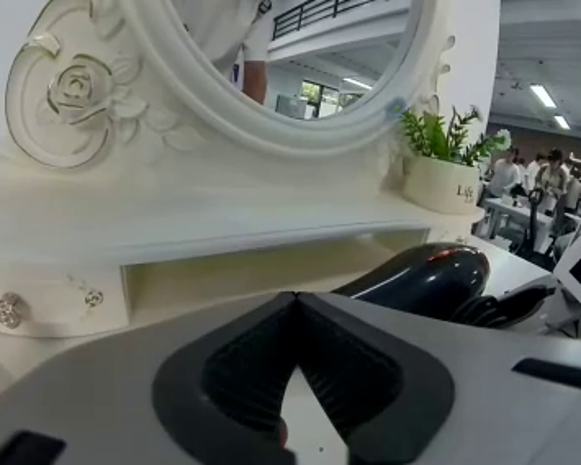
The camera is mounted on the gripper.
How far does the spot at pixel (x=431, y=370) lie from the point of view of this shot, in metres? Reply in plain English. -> Measured from the camera, the spot at pixel (x=431, y=370) is 0.058 m away.
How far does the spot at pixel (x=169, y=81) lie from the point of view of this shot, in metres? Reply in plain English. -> Measured from the camera, the spot at pixel (x=169, y=81) is 0.198 m away.
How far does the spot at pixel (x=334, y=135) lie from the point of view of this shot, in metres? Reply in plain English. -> Measured from the camera, the spot at pixel (x=334, y=135) is 0.311 m away.
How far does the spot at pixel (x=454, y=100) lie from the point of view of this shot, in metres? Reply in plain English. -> Measured from the camera, the spot at pixel (x=454, y=100) is 0.418 m away.
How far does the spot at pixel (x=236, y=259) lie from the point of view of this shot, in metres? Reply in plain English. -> Measured from the camera, the spot at pixel (x=236, y=259) is 0.333 m away.
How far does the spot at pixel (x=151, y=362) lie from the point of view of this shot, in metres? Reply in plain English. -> Measured from the camera, the spot at pixel (x=151, y=362) is 0.065 m away.
